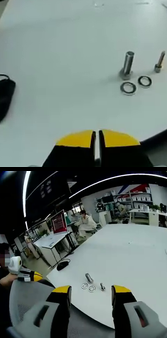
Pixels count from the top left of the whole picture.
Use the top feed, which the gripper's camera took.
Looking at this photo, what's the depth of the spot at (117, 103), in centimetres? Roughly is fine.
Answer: 32 cm
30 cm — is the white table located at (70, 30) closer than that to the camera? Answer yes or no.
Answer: no
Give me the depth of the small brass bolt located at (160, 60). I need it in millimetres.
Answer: 342 mm
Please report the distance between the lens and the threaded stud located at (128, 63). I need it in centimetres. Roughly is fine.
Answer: 33 cm
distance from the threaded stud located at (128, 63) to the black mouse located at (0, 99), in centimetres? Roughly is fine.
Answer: 29 cm
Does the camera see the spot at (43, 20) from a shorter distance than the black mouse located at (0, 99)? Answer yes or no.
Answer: no
